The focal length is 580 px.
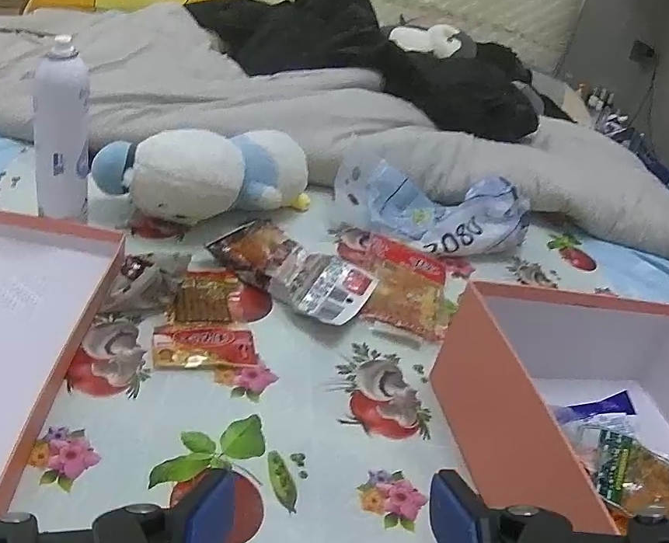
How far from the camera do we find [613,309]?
0.582 m

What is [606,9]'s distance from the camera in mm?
1990

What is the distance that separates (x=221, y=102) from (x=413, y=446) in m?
0.592

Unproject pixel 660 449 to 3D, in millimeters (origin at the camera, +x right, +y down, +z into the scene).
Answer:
(368, 189, 558)

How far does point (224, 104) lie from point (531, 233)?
530 millimetres

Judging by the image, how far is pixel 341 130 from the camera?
2.804 feet

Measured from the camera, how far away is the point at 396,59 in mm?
1066

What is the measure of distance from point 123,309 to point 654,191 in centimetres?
107.2

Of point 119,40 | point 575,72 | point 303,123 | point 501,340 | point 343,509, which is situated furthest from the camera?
point 575,72

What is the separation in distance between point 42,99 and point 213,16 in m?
0.842

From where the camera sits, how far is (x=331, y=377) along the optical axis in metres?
0.543

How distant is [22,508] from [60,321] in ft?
0.677

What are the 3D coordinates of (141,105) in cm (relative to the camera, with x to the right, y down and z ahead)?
(-28.4, -25.4, 81.3)

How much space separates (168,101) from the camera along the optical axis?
0.833m

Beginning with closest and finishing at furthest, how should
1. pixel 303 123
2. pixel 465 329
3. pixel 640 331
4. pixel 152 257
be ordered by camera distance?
1. pixel 465 329
2. pixel 152 257
3. pixel 640 331
4. pixel 303 123

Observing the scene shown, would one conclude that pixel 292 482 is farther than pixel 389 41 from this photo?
No

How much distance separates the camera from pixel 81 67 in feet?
1.720

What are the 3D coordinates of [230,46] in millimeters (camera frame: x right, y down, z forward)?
(-221, -491, 1179)

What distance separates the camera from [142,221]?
68.6 cm

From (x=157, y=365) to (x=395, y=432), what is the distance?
0.221 meters

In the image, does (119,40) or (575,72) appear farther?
(575,72)

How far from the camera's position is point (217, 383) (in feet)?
1.645

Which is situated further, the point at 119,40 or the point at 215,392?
the point at 119,40
